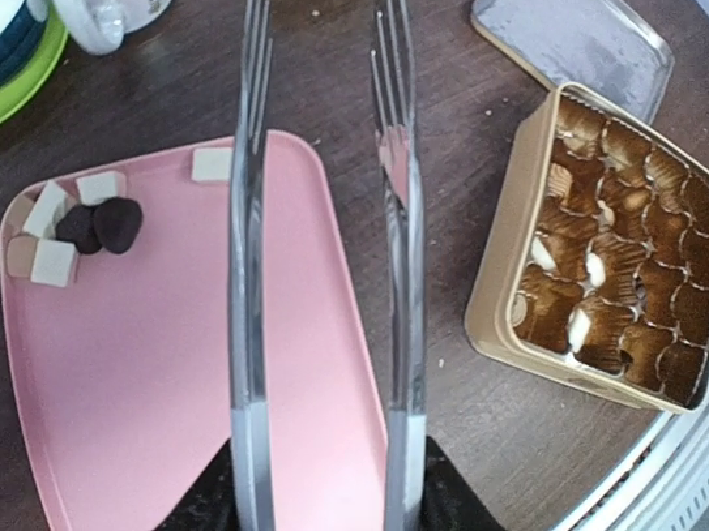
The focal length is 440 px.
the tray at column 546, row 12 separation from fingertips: 40 centimetres
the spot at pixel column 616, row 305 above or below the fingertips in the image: above
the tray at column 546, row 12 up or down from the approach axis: up
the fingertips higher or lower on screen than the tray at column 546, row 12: lower
